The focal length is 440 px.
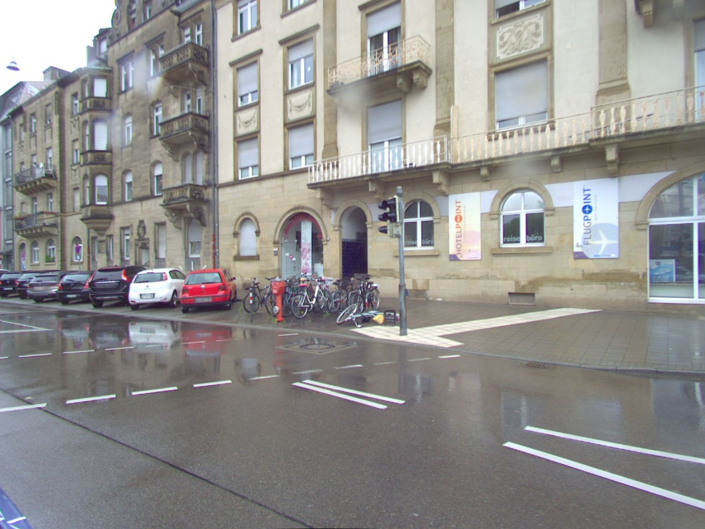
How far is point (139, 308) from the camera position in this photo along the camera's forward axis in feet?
55.4

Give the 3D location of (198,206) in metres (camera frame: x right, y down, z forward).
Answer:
(-8.16, -2.95, 22.84)

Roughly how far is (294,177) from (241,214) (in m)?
3.84

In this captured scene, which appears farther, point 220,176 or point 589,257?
point 220,176

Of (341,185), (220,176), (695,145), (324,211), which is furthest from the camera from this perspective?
(220,176)

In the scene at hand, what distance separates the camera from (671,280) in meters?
12.3

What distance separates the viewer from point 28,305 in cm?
2105

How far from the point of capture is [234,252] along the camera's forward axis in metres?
21.9

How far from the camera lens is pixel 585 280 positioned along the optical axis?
515 inches

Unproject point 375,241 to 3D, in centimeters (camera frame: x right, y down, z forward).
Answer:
(88, -88, 1714)

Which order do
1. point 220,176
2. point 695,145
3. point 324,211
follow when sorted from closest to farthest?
1. point 695,145
2. point 324,211
3. point 220,176

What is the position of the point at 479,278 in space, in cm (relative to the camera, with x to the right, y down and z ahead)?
(419, 47, 1486)

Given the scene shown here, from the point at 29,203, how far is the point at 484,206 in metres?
39.5

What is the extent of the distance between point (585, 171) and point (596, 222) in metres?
1.46

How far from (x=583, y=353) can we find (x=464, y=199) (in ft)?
19.1

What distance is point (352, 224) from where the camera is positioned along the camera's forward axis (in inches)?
747

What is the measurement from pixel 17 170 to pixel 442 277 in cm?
4298

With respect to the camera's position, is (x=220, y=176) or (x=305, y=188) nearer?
(x=305, y=188)

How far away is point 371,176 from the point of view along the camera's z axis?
52.9 feet

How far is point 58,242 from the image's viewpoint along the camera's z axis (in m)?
33.3

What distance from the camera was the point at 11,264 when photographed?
4126 cm

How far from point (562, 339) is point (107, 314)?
1581cm

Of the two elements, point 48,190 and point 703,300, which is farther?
point 48,190
